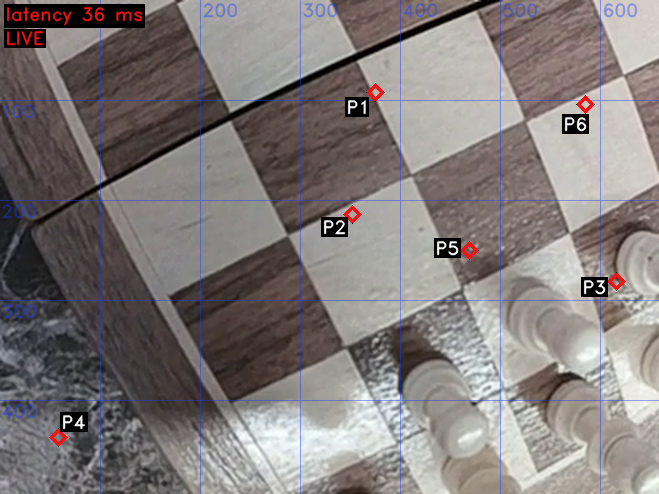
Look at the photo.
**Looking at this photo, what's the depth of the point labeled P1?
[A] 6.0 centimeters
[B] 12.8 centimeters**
[B] 12.8 centimeters

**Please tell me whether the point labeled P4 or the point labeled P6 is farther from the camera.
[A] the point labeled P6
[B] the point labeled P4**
[B] the point labeled P4

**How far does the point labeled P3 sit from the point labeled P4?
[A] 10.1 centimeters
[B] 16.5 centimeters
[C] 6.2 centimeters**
[B] 16.5 centimeters

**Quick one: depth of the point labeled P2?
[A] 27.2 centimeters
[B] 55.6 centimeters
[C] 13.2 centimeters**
[C] 13.2 centimeters

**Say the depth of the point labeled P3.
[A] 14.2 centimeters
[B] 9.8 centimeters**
[A] 14.2 centimeters

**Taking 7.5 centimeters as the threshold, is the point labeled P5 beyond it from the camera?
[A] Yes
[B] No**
[A] Yes

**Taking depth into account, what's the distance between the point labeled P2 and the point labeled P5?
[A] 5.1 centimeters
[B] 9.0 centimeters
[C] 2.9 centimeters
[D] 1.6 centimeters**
[C] 2.9 centimeters

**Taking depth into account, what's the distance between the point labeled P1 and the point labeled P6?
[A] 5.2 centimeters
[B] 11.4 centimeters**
[A] 5.2 centimeters

